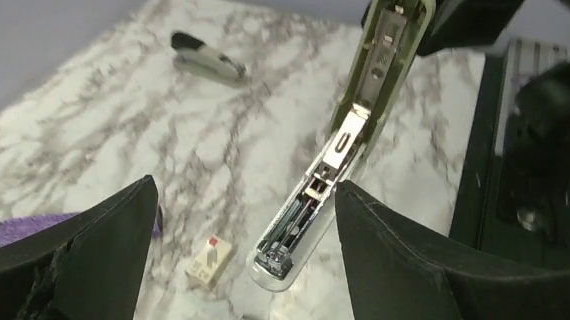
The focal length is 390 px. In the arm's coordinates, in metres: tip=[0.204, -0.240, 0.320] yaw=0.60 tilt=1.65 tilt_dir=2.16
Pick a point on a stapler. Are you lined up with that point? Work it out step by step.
Stapler: at (402, 10)
Going straight down, the gripper lands at: (262, 288)
Error right in the picture ≈ 0.077 m
Error up in the picture ≈ 0.086 m
Picture right, in the arm's axes = (cos(yaw), sin(yaw)) = (cos(0.60), sin(0.60)) = (0.825, 0.565)
Picture up, in the arm's axes = (-sin(yaw), cos(yaw)) = (-0.565, 0.825)
Move = error right × picture right + error up × picture up = 0.077 × (0.825, 0.565) + 0.086 × (-0.565, 0.825) = (0.015, 0.114) m
New position = tip + move = (0.204, -0.240) + (0.015, 0.114) = (0.219, -0.126) m
Distance to move = √(0.015² + 0.114²) = 0.115 m
Lined up (within 0.02 m)? 0.115 ≥ 0.02, so no
